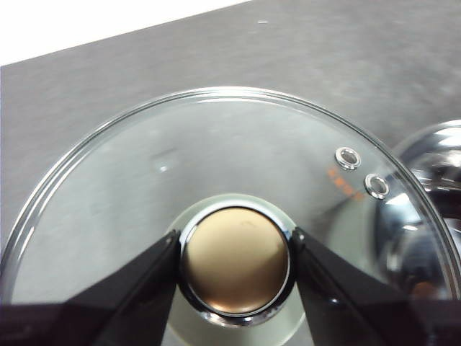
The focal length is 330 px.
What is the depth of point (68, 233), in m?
0.395
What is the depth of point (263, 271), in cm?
11.9
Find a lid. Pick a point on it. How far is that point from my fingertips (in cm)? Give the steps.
Where the fingertips would meet: at (235, 239), depth: about 13.3 cm
Lid: at (189, 147), depth: about 44.3 cm
Forward = object depth - fingertip depth = 44.3 - 13.3 = 31.0 cm
Right of the fingertips: about -6.3 cm
Down from the fingertips: about -6.2 cm
Straight-line distance = sqrt(forward^2 + right^2 + down^2) = sqrt(31.0^2 + (-6.3)^2 + (-6.2)^2) = 32.2 cm
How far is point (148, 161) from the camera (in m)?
0.432
